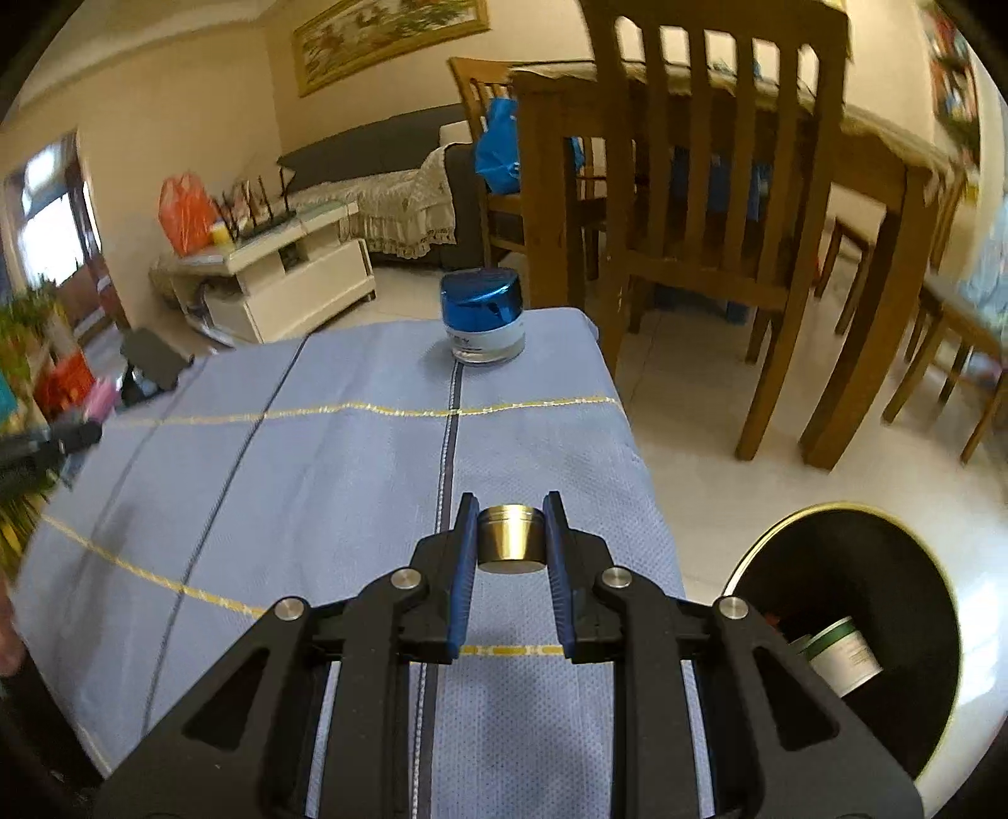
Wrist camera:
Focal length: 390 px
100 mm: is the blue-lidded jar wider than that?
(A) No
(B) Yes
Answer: A
